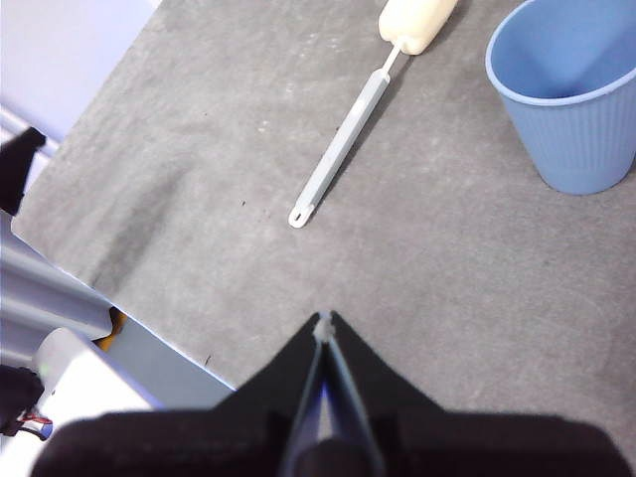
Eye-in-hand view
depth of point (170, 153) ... 0.57m
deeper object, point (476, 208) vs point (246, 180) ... point (246, 180)
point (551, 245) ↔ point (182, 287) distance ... 0.33m
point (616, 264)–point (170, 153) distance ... 0.49m
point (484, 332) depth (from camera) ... 0.29m
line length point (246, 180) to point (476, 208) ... 0.24m
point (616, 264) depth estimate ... 0.27m
